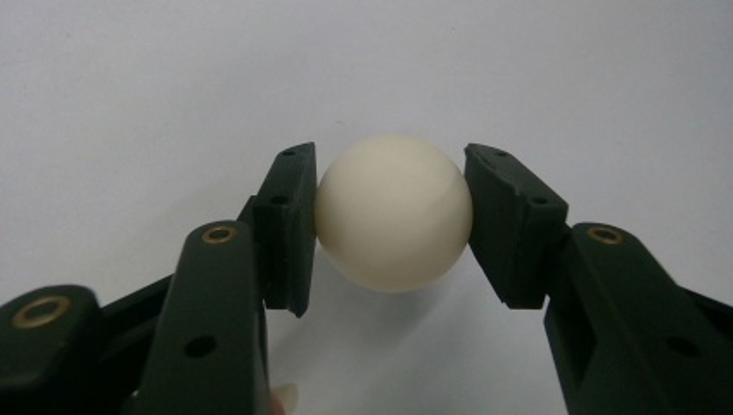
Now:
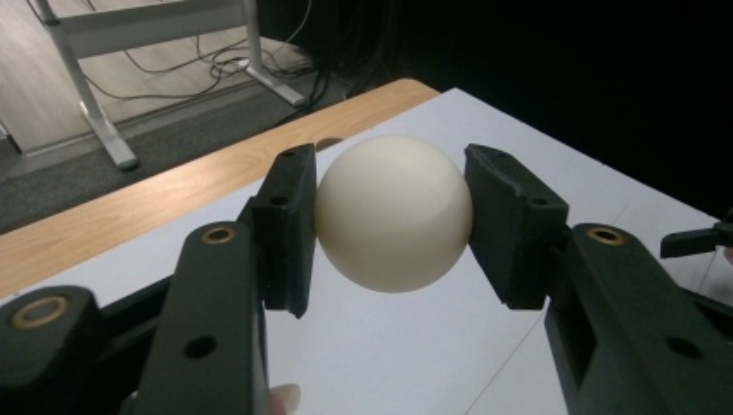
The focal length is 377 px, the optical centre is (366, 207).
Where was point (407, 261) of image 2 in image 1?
moved
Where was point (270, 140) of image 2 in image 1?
out of view
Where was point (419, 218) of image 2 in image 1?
moved
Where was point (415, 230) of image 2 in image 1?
moved
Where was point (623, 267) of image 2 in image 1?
on the gripper
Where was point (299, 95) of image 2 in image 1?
out of view
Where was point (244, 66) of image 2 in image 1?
out of view
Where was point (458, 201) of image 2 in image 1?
moved
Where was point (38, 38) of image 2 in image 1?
out of view
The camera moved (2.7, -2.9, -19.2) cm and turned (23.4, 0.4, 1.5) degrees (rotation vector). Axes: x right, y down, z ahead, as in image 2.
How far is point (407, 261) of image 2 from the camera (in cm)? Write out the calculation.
Match in image 1: it moved, so can't triangulate
Depth ≈ 9.7 cm
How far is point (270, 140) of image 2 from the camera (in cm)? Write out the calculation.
Match in image 1: out of view, so can't triangulate
Depth ≈ 50.9 cm
